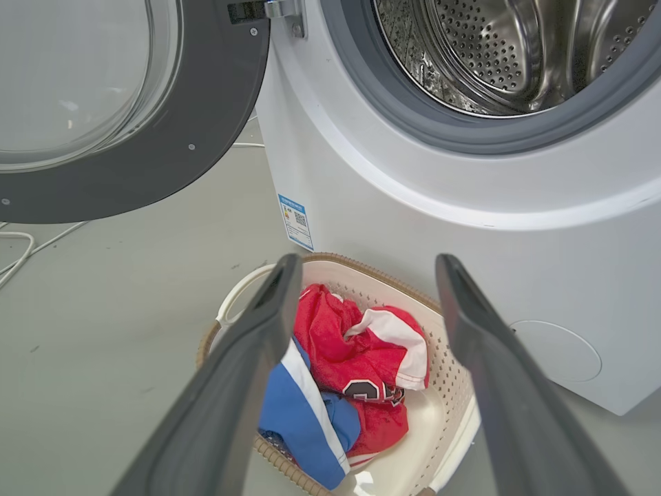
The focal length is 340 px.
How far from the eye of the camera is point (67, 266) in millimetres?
771

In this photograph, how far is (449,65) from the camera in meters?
0.641

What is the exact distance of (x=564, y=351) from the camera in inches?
15.48

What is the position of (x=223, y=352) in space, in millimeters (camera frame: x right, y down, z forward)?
(-24, 23, 78)

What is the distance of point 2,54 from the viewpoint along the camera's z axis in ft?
1.011

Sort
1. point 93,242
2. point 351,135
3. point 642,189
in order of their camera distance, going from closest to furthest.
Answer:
point 642,189
point 351,135
point 93,242

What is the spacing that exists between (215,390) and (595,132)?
336mm

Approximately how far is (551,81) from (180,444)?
732 mm

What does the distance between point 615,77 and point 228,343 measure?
32.1 centimetres

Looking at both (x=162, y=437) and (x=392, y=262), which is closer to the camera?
(x=162, y=437)

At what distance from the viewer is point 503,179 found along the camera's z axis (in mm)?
337

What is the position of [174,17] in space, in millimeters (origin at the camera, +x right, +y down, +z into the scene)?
(-150, -221, 331)

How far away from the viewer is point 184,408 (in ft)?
0.215

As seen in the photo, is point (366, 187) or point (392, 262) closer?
point (366, 187)

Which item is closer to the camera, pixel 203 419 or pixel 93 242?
pixel 203 419

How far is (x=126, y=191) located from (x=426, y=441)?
19.16 inches

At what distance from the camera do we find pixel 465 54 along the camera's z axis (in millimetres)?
622

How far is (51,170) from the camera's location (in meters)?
0.379

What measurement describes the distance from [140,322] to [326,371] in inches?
15.69

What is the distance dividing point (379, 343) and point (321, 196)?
240 mm

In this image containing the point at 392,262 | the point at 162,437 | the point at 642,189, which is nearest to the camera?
the point at 162,437

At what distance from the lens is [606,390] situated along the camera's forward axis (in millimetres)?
388

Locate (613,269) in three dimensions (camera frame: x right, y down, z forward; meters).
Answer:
(0.270, 0.021, 0.296)
